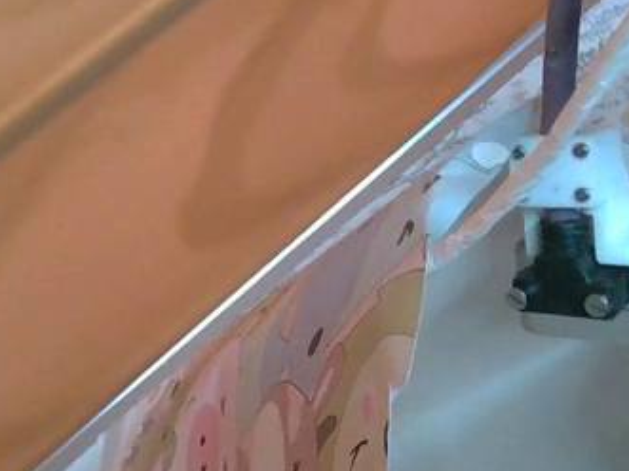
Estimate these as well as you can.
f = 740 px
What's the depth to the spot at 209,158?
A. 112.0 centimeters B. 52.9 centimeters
B
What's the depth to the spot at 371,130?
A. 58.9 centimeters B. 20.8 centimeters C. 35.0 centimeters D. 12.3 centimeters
A
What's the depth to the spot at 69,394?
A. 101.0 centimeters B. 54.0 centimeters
B
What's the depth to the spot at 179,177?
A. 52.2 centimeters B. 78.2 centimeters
A
